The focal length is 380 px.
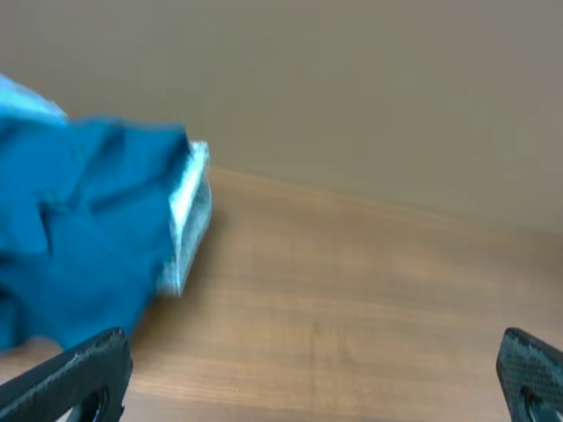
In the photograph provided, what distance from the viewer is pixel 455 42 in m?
0.49

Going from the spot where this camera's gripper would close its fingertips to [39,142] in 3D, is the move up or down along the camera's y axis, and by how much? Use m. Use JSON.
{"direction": "up", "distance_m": 0.100}

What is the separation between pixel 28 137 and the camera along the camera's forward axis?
15.48 inches

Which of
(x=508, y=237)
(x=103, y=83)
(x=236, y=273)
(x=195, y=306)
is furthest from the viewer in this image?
(x=508, y=237)

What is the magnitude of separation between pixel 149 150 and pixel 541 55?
0.53 metres

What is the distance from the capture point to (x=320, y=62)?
524 mm

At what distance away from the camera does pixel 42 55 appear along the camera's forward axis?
542 millimetres

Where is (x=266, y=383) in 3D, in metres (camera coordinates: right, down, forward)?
(-0.013, 0.158, 0.349)

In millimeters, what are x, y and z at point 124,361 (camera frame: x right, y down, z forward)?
(-38, 37, 98)

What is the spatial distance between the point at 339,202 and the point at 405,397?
1.098ft

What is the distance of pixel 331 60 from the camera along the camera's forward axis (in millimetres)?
520

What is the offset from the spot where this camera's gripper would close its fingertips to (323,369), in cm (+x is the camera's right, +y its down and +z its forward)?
(3.3, 12.2, 27.5)

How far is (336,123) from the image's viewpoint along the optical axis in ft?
1.90

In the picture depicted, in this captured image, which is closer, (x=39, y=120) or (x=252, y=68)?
(x=39, y=120)

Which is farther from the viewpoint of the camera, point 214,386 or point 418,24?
point 418,24

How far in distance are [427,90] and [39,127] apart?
1.590ft

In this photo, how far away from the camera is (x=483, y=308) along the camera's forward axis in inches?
19.10

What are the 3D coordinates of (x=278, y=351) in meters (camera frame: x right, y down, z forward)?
(-0.002, 0.139, 0.379)

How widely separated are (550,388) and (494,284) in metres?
0.54

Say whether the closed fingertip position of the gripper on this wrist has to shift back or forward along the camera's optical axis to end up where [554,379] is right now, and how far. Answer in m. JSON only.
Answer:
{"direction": "back", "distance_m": 0.026}

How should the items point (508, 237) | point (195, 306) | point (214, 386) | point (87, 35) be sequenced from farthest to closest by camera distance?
point (508, 237) → point (87, 35) → point (195, 306) → point (214, 386)

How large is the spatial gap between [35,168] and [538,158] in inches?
27.27

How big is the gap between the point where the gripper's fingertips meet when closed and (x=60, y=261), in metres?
0.28

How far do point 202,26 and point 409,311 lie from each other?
1.479ft

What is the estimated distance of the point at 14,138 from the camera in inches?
15.31

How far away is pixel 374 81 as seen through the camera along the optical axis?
1.754ft

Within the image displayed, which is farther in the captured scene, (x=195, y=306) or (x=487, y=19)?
(x=487, y=19)
